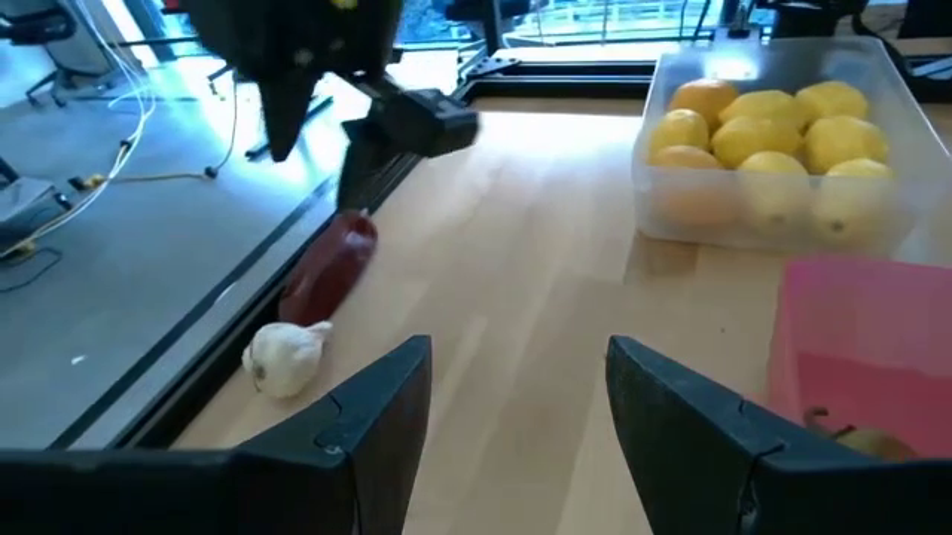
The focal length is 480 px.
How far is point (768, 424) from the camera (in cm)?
6.6
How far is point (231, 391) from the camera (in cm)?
33.0
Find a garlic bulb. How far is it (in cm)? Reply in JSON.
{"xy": [286, 348], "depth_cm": 29.9}
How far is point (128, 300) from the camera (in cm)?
191.8
